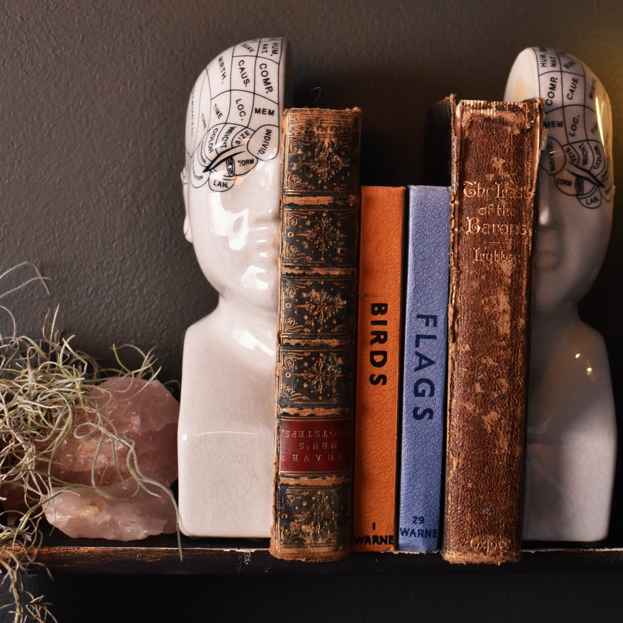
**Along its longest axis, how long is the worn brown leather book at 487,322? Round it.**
At its longest, the worn brown leather book at 487,322 measures roughly 0.18 meters.

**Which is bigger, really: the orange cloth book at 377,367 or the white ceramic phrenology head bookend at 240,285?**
Looking at the orange cloth book at 377,367 and the white ceramic phrenology head bookend at 240,285, the one that is larger in reality is the white ceramic phrenology head bookend.

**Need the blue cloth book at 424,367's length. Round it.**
Taking its longest dimension, the blue cloth book at 424,367 measures about 0.14 meters.

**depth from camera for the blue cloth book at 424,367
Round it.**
Measured from the camera, the blue cloth book at 424,367 is 0.48 meters away.

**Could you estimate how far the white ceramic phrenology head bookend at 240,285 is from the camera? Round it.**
The camera is separated from the white ceramic phrenology head bookend at 240,285 by 0.50 meters.

